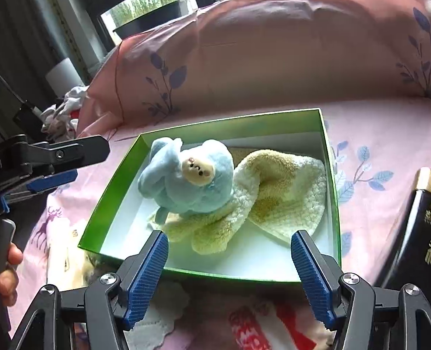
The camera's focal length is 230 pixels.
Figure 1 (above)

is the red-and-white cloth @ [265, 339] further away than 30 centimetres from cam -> no
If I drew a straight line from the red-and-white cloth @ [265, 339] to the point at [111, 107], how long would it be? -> Around 62.3 centimetres.
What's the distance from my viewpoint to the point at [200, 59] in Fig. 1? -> Depth: 44.0 centimetres.
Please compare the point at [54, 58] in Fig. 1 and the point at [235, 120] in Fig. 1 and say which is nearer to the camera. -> The closer one is the point at [235, 120] in Fig. 1.
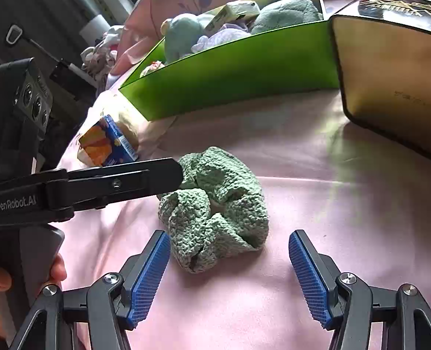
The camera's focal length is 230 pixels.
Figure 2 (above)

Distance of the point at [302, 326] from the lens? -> It's roughly 9.6 centimetres from the lens.
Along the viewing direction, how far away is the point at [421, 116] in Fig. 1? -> It's 25.6 centimetres away.
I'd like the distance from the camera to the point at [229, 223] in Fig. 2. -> Maybe 13.6 centimetres.
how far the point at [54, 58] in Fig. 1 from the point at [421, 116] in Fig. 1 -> Just about 152.0 centimetres.
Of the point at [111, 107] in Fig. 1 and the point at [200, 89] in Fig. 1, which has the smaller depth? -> Pretty sure it's the point at [200, 89] in Fig. 1.
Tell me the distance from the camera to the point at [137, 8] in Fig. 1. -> About 96.3 centimetres.
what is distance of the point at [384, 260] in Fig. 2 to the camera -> Maybe 9.2 centimetres.
